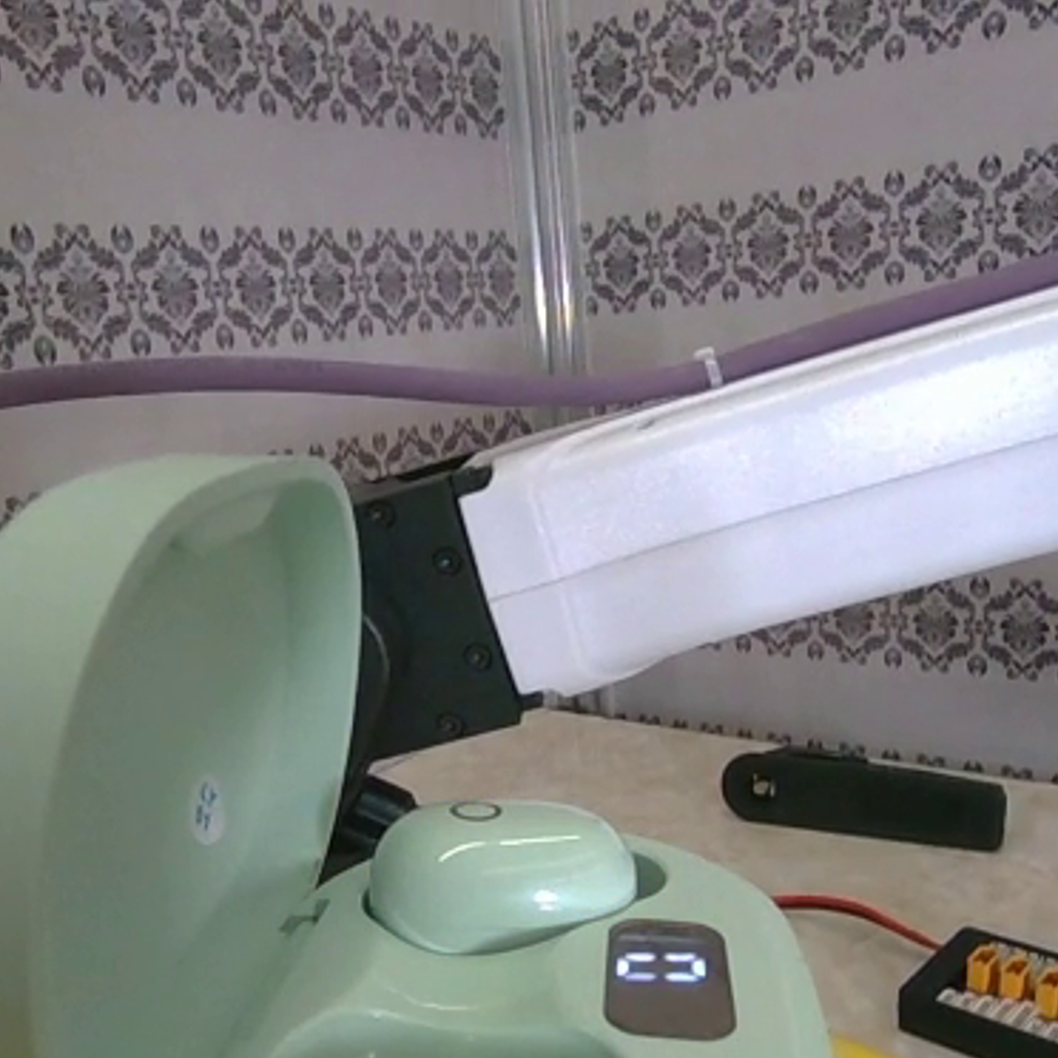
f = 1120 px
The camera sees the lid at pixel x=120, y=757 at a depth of 6.9 cm.
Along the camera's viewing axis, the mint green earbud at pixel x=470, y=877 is 8.5 cm out.
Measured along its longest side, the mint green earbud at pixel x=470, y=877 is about 2.1 cm.
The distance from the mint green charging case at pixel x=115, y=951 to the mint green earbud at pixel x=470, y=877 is 2.8 cm.
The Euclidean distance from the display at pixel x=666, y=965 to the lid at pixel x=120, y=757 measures 3.9 cm.
